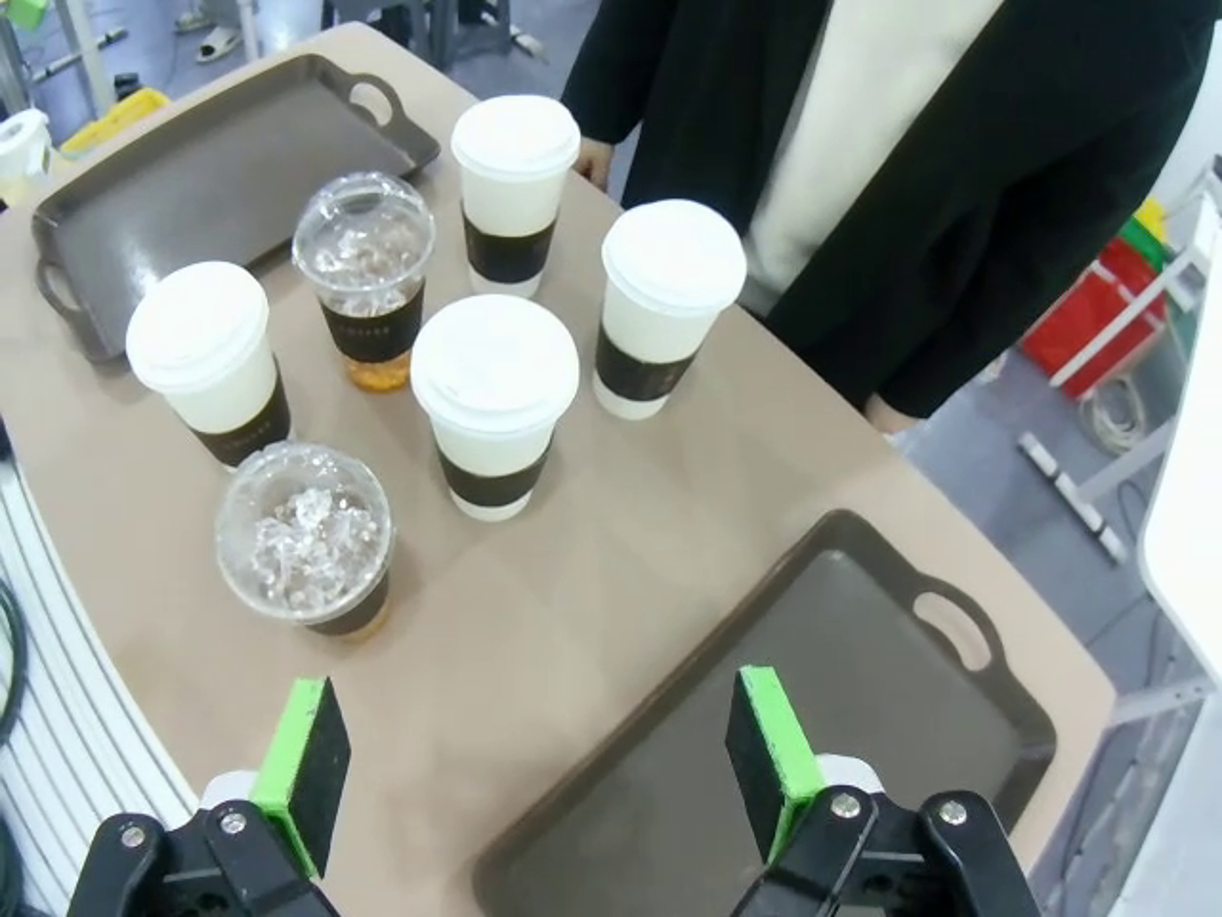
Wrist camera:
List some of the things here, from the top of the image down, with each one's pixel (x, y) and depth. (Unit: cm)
1. yellow plastic object: [144, 102], 115.9 cm
2. white paper coffee cup: [514, 153], 42.3 cm
3. brown serving tray: [230, 176], 58.9 cm
4. clear plastic iced cup: [365, 243], 37.4 cm
5. white paper coffee cup: [673, 268], 40.3 cm
6. red bag: [1119, 274], 157.2 cm
7. white paper coffee cup: [197, 339], 32.6 cm
8. white paper coffee cup: [493, 375], 34.4 cm
9. clear plastic iced cup: [304, 532], 29.8 cm
10. brown serving tray: [655, 824], 41.5 cm

